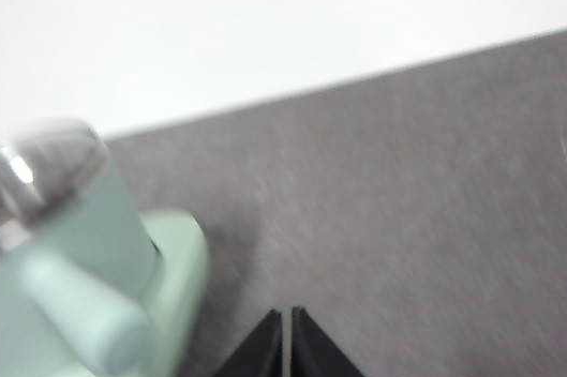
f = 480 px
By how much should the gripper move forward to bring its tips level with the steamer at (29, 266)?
Roughly 11.4 centimetres.
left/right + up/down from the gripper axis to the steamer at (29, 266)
Left by 12.9 centimetres; down by 4.3 centimetres.
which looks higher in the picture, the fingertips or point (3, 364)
The fingertips.
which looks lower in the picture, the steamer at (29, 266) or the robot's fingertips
The robot's fingertips.
